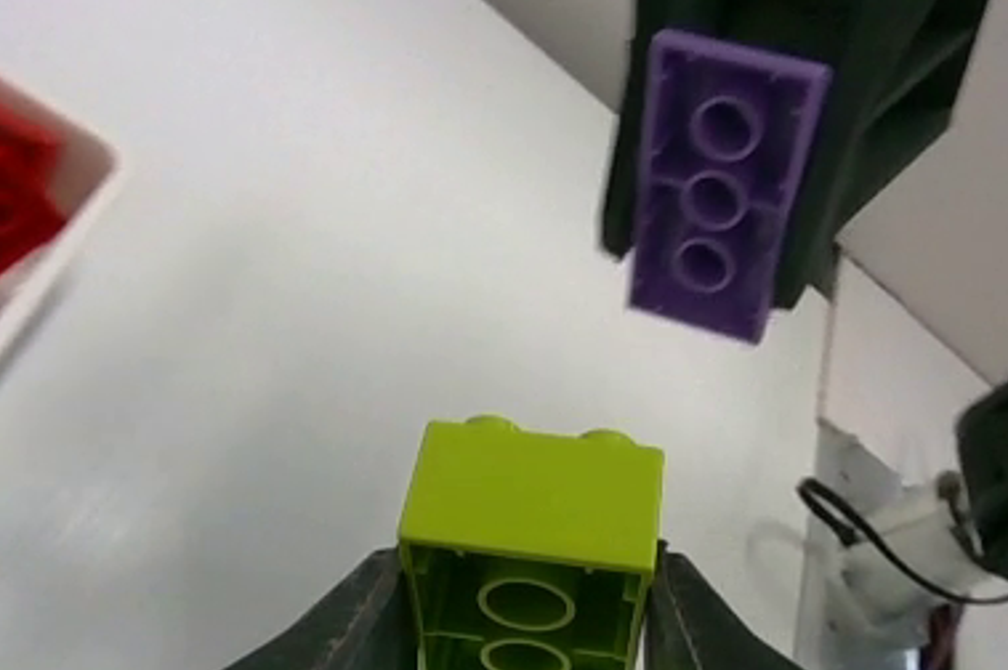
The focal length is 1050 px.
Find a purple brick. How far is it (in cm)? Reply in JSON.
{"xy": [735, 110], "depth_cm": 19.9}
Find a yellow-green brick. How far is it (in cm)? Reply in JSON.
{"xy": [527, 530], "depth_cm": 12.7}
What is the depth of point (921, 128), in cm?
23.7
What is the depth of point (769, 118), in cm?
19.8
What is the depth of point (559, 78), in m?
0.709
